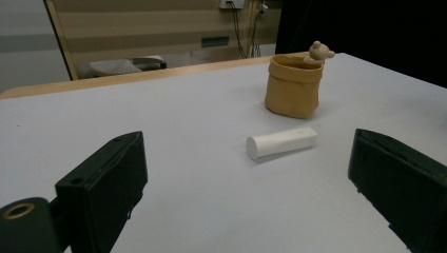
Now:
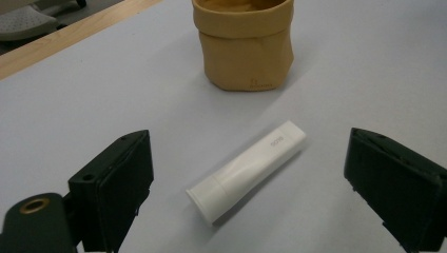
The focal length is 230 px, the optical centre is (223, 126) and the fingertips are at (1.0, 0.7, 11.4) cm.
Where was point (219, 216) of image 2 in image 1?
[262, 155]
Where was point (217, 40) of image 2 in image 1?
[277, 80]
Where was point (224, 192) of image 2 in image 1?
[268, 143]
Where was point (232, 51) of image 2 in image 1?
[284, 87]
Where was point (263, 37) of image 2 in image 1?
[303, 83]
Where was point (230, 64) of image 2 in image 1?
[281, 95]
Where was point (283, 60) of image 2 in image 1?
[312, 101]
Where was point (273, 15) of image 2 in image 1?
[311, 73]
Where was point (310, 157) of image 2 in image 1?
[318, 151]
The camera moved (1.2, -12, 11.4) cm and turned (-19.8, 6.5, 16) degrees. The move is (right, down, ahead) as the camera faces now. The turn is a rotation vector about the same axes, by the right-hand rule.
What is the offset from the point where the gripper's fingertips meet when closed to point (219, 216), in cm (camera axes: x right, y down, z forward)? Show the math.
In image 1: (262, 155)
Lens distortion: small
Without the rotation = (262, 155) rotated by (19.8, -6.5, -16) degrees = (232, 67)
Shift in y = 67 − 216 = -149 px
Pixels from centre = 67 − 126 = -59 px
Depth = (focal length × move down − pixels from centre × move ahead) / shift = (230 × (-12) − (-59) × 11.4) / (-149) = (-2760 − (-672.6)) / (-149) = -2087.4 / (-149) = 14.0 cm
Right of the camera = (x − centre x) × depth / focal length = (219 − 223) × 14.0 / 230 = -0.2 cm
Down from the camera = (y − centre y) × depth / focal length = (216 − 126) × 14.0 / 230 = 5.5 cm
Offset = (right, down, depth) − fingertips = (-0.2, 5.5, 14.0) − (1.0, 0.7, 11.4) = (-1.2, 4.8, 2.6) cm
Between the fingers? no
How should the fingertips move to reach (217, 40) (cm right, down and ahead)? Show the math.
In image 1: (277, 80)
Lens distortion: small
Without the rotation = (277, 80) rotated by (19.8, -6.5, -16) degrees = (228, -22)
Shift in y = -22 − 40 = -62 px
Pixels from centre = -22 − 126 = -148 px
Depth = (focal length × move down − pixels from centre × move ahead) / shift = (230 × (-12) − (-148) × 11.4) / (-62) = (-2760 − (-1687.2)) / (-62) = -1072.8 / (-62) = 17.3 cm
Right of the camera = (x − centre x) × depth / focal length = (217 − 223) × 17.3 / 230 = -0.5 cm
Down from the camera = (y − centre y) × depth / focal length = (40 − 126) × 17.3 / 230 = -6.5 cm
Offset = (right, down, depth) − fingertips = (-0.5, -6.5, 17.3) − (1.0, 0.7, 11.4) = (-1.5, -7.2, 5.9) cm
Between the fingers? no
